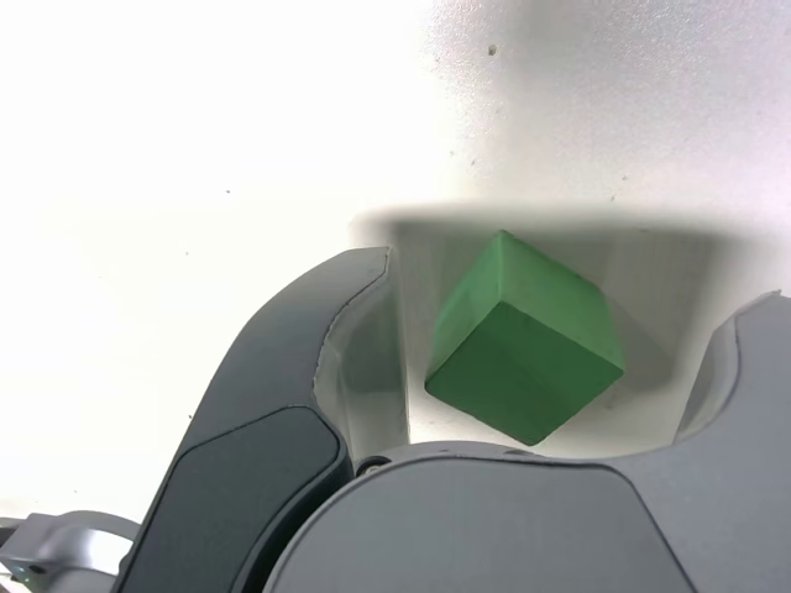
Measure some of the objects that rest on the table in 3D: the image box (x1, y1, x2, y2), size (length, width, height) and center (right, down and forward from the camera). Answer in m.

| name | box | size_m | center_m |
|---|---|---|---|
| green cube | [425, 231, 624, 445] | [0.041, 0.039, 0.040] | [0.037, 0.010, 0.148] |

